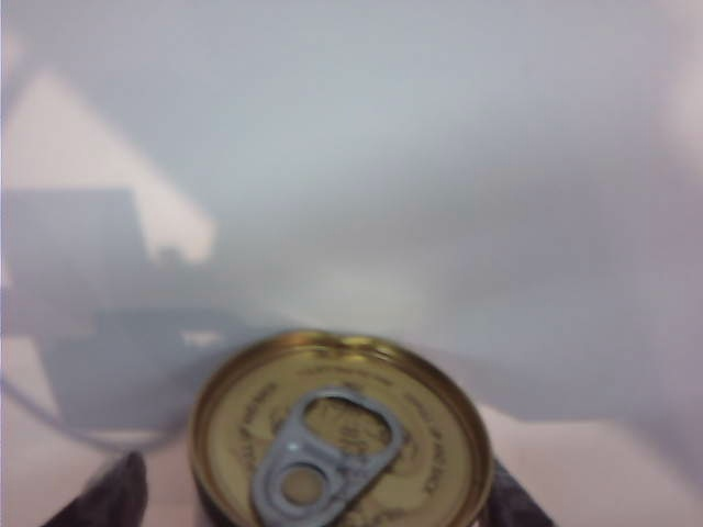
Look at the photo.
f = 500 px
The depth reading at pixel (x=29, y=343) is 11.6 centimeters.
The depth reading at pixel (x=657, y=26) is 9.0 centimeters.
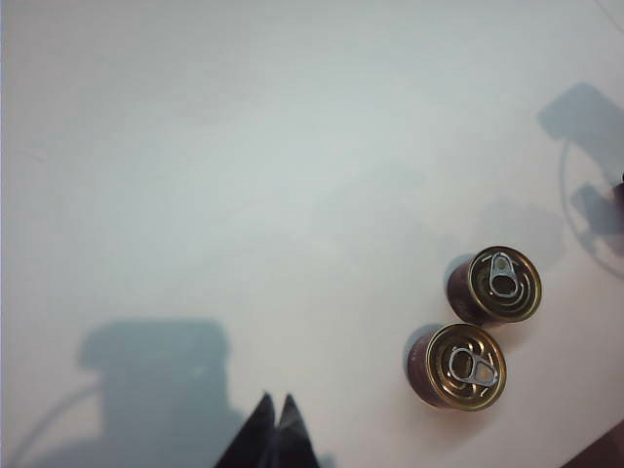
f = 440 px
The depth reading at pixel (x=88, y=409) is 27.2 centimeters.
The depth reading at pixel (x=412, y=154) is 37.4 centimeters.
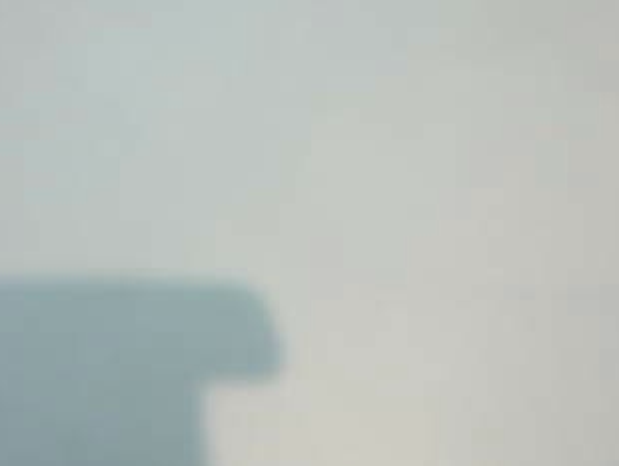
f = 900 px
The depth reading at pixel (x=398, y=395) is 24.1 centimeters.
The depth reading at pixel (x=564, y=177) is 26.1 centimeters.
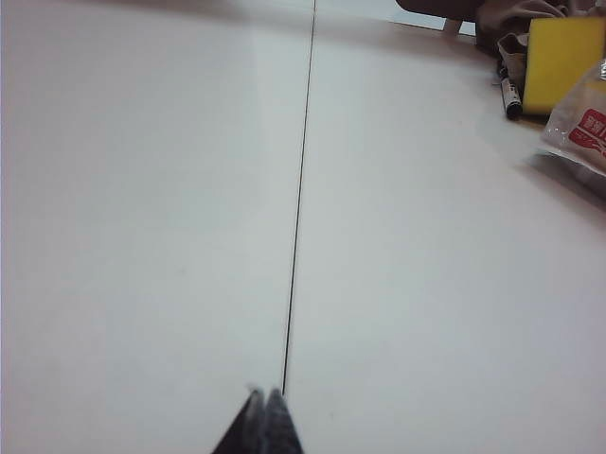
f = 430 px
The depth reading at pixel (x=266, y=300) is 23.9 centimeters.
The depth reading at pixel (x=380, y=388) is 21.1 centimeters.
